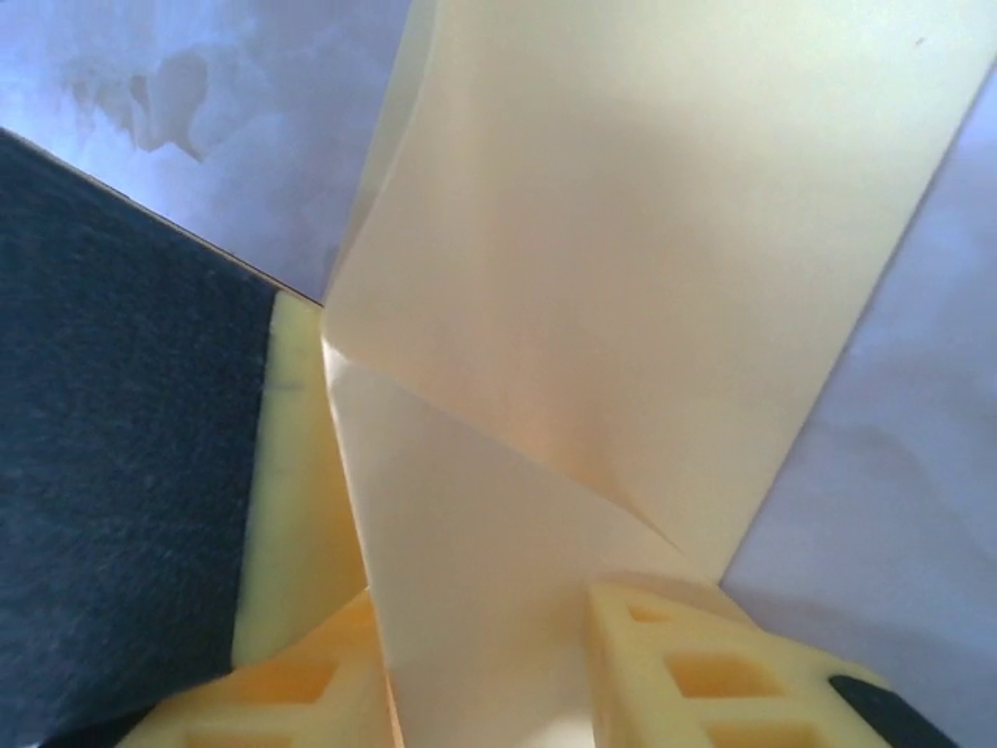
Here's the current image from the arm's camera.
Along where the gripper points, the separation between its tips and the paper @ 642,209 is 0.026 metres.
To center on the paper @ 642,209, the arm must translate right.
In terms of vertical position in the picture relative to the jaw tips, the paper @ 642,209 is further up.
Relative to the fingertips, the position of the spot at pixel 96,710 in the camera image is lower.
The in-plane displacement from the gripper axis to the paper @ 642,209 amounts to 0.021 metres right and 0.055 metres up.
